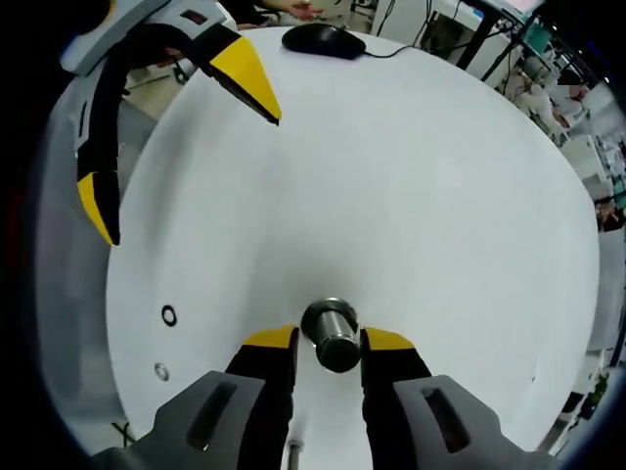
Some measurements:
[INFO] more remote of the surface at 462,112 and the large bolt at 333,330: The surface at 462,112
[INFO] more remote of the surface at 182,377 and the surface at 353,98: The surface at 353,98
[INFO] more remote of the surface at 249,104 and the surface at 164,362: The surface at 164,362
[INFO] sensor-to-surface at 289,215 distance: 14.8 centimeters
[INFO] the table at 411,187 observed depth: 15.5 centimeters
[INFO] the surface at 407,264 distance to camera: 14.5 centimeters
